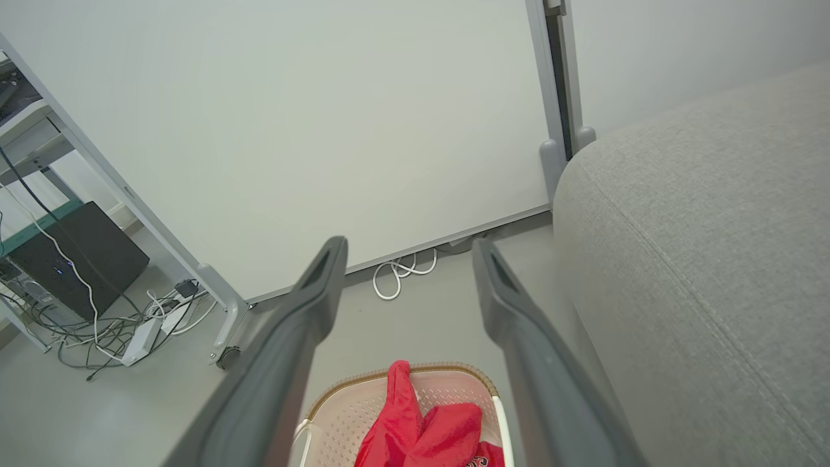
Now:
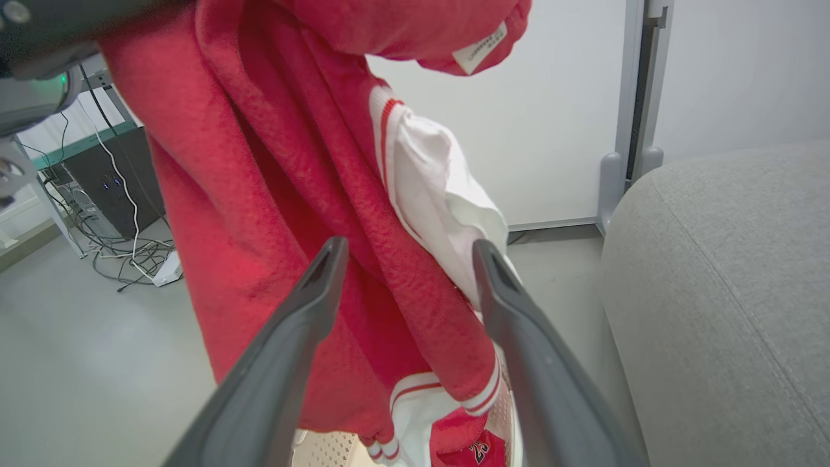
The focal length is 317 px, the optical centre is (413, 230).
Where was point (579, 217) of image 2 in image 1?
[534, 207]
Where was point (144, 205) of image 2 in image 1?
[100, 285]
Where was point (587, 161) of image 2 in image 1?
[525, 152]
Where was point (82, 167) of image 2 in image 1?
[28, 257]
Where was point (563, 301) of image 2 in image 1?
[534, 293]
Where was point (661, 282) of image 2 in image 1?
[602, 260]
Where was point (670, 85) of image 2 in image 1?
[584, 66]
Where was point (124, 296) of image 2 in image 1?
[97, 382]
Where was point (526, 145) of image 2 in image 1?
[465, 149]
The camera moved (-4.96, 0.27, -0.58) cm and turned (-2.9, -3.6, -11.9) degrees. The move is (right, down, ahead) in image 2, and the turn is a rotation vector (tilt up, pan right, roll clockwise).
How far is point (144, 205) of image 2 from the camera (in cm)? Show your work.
Same point in image 1: (100, 285)
Lens distortion: too large to triangulate
Estimated depth: about 166.8 cm
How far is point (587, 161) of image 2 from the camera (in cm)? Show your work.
Same point in image 1: (525, 152)
Lens distortion: small
With the camera's turn undone = (525, 152) rotated by (2.9, 3.6, 11.9) degrees = (565, 161)
Shift in x = 565 - 587 = -22 px
Pixels from centre = 565 - 413 = 152 px
Depth = (focal length * move right - pixels from centre * move ahead) / shift = (317 * (-4.96) - 152 * (-0.58)) / (-22) = (-1572.32 - (-88.16)) / (-22) = -1484.16 / (-22) = 67.5 cm
